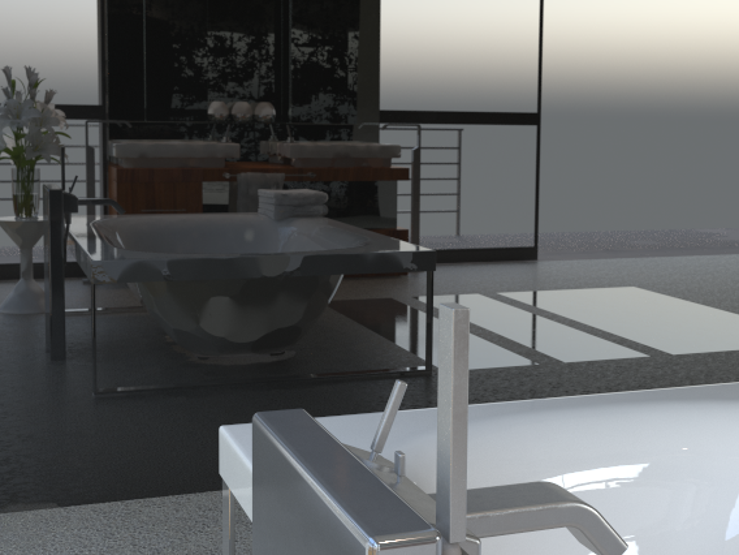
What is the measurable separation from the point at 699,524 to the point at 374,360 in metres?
1.41

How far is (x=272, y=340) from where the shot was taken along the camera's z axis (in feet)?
10.6

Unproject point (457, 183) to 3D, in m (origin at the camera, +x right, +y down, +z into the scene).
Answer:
(0.26, -0.27, 3.33)

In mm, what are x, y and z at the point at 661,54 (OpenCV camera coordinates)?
(900, -688, 3491)

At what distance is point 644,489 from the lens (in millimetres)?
2040

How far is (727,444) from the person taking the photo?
2.08 m

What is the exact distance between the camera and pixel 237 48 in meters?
3.08

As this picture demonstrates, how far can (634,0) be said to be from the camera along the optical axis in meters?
3.44

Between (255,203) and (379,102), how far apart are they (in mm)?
450

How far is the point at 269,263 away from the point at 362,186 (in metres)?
0.34

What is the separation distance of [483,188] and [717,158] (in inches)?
32.2

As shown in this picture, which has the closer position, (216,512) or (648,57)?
(216,512)

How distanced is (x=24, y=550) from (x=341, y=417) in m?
1.15

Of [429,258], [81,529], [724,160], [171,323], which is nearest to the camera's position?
[81,529]

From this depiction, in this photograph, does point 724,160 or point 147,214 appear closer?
point 147,214

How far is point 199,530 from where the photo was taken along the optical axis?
2.92 m

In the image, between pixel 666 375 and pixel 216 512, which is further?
pixel 666 375

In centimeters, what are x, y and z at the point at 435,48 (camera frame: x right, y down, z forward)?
(19, -65, 326)

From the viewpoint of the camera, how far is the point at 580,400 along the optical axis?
216 centimetres

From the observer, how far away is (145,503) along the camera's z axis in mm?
3130

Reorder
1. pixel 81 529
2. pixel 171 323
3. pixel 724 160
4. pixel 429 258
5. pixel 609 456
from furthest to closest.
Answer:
pixel 724 160, pixel 429 258, pixel 171 323, pixel 81 529, pixel 609 456

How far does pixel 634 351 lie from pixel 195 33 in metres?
1.65

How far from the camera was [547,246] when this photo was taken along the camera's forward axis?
3.45 m
